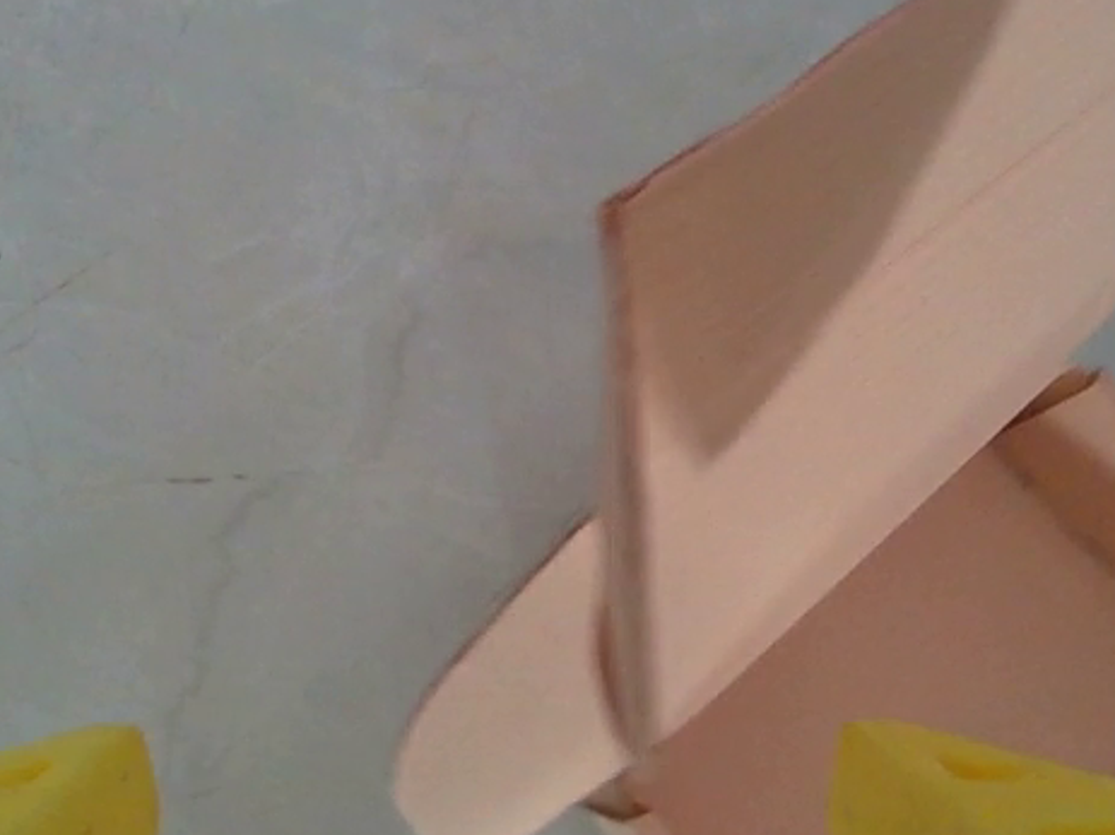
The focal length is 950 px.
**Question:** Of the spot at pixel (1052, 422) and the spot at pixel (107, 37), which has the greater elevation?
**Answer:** The spot at pixel (1052, 422).

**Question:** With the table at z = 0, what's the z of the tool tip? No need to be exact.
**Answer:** Roughly 12 cm.

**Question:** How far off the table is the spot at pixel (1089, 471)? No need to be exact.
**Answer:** Roughly 2 cm.

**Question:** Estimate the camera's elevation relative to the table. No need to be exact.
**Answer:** Roughly 22 cm.

